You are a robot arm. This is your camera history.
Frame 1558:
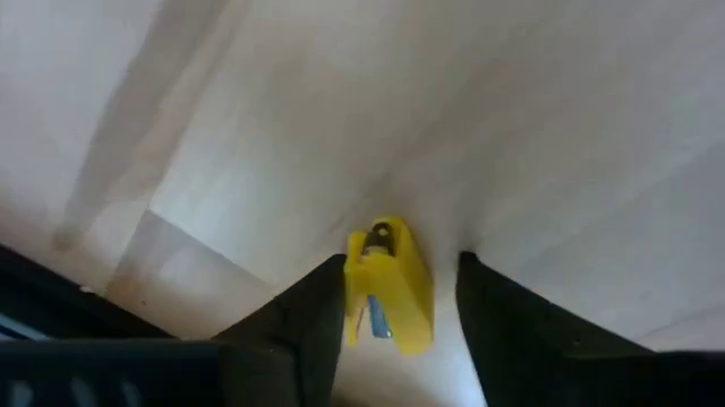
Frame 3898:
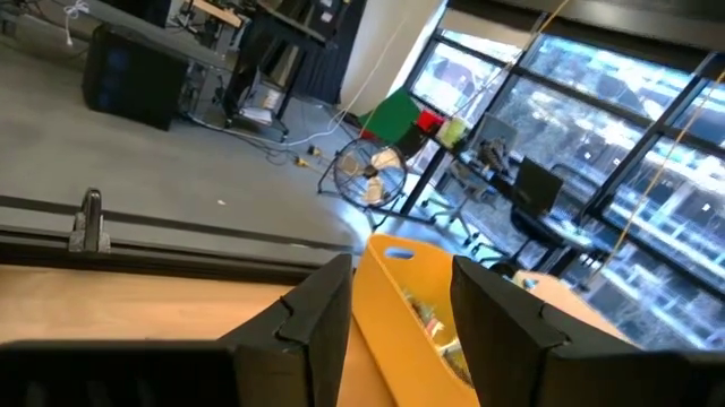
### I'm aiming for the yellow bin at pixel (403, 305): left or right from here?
right

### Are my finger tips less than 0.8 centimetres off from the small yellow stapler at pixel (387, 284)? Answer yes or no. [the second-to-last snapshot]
no

